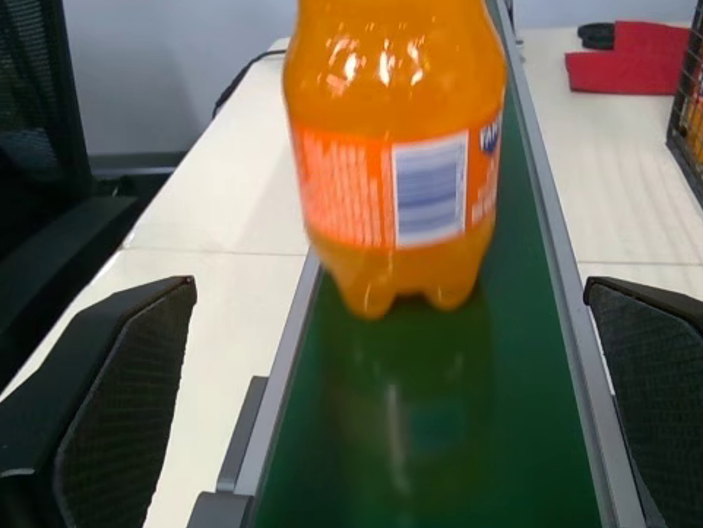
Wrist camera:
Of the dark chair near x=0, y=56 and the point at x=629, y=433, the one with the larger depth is the dark chair near x=0, y=56.
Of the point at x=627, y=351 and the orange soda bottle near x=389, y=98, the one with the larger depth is the orange soda bottle near x=389, y=98.
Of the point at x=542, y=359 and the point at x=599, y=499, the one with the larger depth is the point at x=542, y=359.
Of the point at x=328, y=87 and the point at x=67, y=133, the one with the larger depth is the point at x=67, y=133.
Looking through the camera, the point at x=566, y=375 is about 15 centimeters away.
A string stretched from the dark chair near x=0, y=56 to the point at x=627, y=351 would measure 83 centimeters.
